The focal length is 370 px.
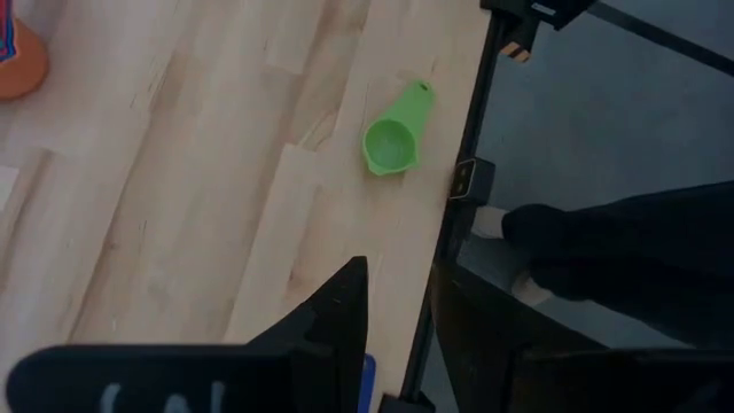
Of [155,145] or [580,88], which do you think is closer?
[155,145]

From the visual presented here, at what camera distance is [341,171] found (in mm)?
415

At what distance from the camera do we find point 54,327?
34.9 cm

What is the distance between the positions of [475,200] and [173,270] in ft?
1.04

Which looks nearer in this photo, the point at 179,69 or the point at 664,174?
the point at 179,69

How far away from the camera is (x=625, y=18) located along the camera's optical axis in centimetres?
151.5

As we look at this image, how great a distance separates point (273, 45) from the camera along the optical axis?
0.41 meters

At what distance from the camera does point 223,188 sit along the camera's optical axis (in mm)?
390

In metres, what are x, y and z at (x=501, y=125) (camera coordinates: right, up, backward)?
(0.484, 0.309, -1.353)

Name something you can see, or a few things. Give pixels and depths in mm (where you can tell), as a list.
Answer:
- green measuring cup (395, 135): 411 mm
- orange cup (17, 57)

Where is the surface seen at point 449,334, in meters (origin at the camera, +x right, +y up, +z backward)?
(0.019, -0.029, -0.087)

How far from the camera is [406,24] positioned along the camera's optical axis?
44.6cm

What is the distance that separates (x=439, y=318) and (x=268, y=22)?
16.56 inches

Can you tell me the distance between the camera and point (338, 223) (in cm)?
41.0

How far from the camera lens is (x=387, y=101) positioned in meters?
0.43

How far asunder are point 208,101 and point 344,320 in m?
0.39

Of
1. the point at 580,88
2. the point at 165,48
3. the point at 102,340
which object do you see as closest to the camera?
the point at 102,340

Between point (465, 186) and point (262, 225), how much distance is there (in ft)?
0.72
